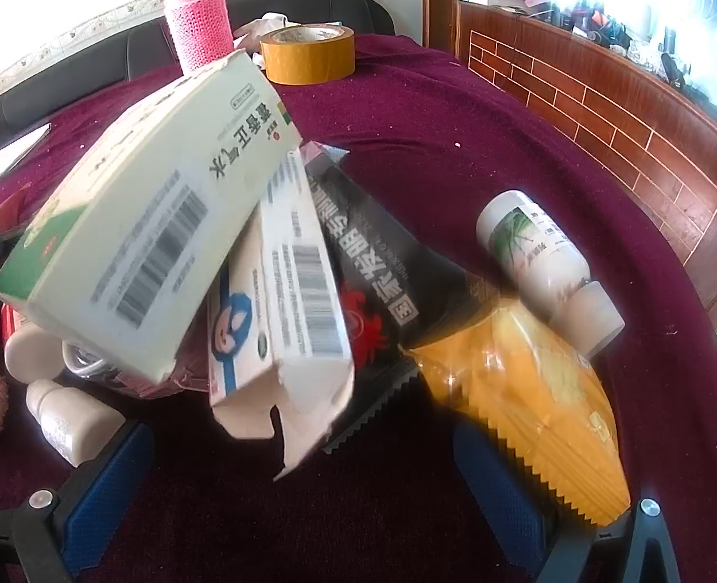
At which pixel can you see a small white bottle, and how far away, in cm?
(73, 423), 8.3 cm

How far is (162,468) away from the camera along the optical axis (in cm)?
10.3

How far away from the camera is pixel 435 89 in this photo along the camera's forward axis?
317mm

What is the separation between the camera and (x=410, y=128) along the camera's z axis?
0.26 m

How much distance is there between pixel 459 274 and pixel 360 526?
0.287ft

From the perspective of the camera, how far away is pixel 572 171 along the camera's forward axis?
224 mm

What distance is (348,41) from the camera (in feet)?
1.10

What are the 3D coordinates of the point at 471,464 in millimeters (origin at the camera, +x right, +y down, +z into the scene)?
(33, 47, 87)

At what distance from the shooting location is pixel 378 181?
0.21 metres

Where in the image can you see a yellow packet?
(521, 405)

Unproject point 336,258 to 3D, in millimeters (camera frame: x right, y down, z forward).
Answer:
(-7, -11, 113)

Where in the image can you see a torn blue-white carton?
(280, 319)

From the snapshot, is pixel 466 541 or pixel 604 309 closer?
pixel 466 541

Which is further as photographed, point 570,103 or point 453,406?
point 570,103

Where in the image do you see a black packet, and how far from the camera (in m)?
(395,267), 0.112 m

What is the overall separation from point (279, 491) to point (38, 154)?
529mm

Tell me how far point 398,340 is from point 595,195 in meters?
0.21

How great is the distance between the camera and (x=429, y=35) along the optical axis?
126.0 centimetres

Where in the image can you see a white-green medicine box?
(148, 221)

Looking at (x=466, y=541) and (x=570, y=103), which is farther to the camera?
(x=570, y=103)

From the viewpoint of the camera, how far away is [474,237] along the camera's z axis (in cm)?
17.9

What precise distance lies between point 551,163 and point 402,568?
267 mm
